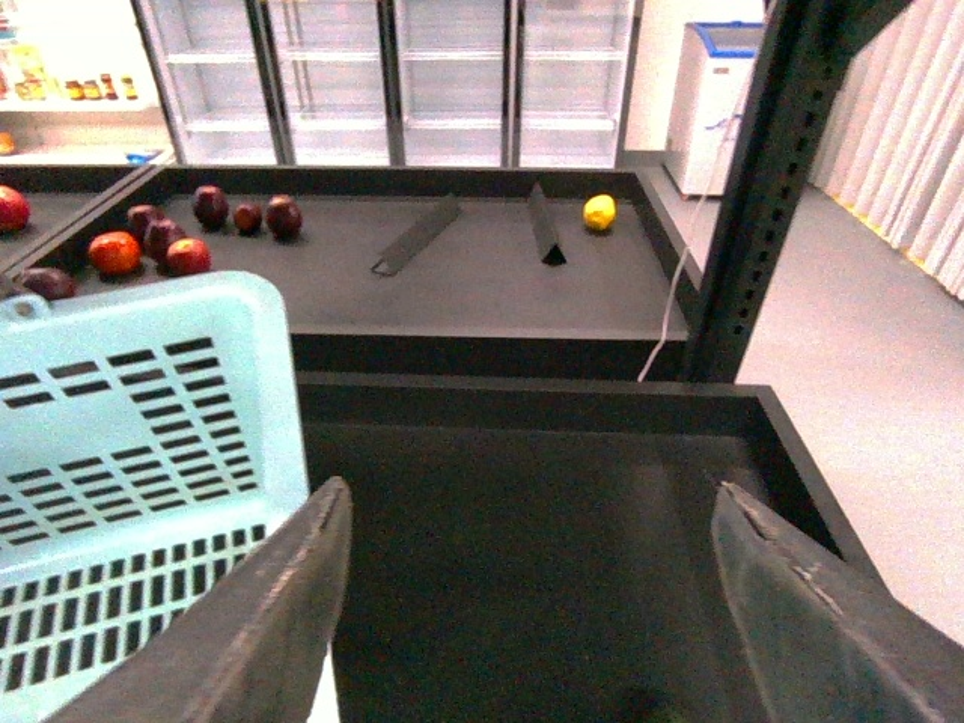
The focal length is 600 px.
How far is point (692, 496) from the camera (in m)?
0.71
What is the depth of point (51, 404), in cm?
33.0
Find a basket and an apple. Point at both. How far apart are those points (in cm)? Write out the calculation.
Basket: at (152, 460), depth: about 37.9 cm
Apple: at (15, 210), depth: about 127.2 cm
Gap across the image: about 88.5 cm
Depth gap = 127.2 - 37.9 = 89.3 cm
Total distance = sqrt(gap across the image^2 + depth gap^2) = sqrt(88.5^2 + 89.3^2) = 125.7 cm
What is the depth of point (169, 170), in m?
1.41
